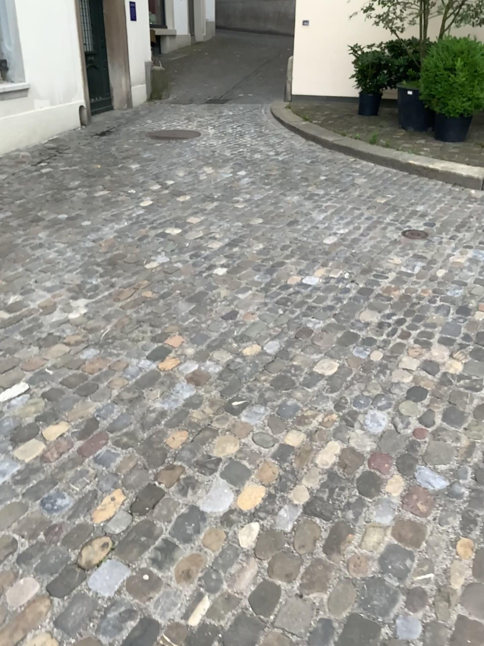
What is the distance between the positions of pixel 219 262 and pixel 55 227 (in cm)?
139

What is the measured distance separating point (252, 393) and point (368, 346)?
681 millimetres

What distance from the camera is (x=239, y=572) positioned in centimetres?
154

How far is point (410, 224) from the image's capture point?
4062mm

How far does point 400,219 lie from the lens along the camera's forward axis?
13.6ft

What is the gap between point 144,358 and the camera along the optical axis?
97.5 inches

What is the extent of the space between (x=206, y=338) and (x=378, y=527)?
125cm

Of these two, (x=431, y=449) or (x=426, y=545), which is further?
(x=431, y=449)

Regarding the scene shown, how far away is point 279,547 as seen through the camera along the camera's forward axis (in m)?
1.62

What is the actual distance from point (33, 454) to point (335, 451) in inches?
43.1

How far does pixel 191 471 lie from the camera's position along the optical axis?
6.17ft

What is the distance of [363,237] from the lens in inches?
151

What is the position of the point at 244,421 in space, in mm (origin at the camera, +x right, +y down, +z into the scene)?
(14, 414, 2123)

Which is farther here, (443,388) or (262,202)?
(262,202)

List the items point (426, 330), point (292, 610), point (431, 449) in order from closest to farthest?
point (292, 610)
point (431, 449)
point (426, 330)

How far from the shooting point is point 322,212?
4.27 m

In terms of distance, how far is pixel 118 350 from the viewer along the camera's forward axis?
2.53 metres

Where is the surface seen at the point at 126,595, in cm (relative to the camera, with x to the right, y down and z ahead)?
(-32, 77, 149)

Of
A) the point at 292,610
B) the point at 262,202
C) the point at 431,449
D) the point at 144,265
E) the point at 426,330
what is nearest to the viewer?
the point at 292,610

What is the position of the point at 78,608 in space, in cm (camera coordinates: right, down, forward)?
(-44, 78, 145)

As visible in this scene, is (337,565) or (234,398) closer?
(337,565)

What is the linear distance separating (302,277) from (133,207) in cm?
181

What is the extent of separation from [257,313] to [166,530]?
141 cm
